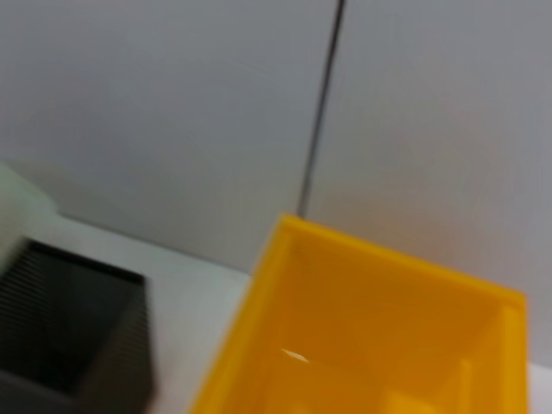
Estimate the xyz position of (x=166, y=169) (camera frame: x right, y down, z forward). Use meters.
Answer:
(-0.082, -0.028, 0.372)

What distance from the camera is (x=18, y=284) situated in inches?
11.77

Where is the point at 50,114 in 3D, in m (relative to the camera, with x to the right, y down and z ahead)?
(-0.162, -0.066, 0.369)

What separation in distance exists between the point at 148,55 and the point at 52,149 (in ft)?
0.435

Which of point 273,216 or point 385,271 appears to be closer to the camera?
point 385,271

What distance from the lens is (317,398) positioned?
35.6 cm

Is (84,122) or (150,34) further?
(84,122)

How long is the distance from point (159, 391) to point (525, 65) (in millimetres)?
292

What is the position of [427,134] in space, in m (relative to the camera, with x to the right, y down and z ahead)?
(0.081, -0.041, 0.291)

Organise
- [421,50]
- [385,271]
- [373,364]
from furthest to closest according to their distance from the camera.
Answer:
1. [373,364]
2. [385,271]
3. [421,50]

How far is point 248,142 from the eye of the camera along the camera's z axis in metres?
0.332

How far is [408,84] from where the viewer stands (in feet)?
0.900

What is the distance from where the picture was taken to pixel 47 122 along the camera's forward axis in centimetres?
37.5

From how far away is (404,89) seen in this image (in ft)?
0.908

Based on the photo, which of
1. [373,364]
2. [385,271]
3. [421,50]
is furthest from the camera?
[373,364]

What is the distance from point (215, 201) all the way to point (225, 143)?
5.7 cm

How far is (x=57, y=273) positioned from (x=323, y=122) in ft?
0.575

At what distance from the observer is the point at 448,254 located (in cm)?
34.6

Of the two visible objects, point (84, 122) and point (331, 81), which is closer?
point (331, 81)

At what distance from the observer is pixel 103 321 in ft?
1.042

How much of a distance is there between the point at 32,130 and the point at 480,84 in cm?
30.8

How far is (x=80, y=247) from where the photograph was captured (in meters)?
0.427

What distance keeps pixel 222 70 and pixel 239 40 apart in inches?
0.89
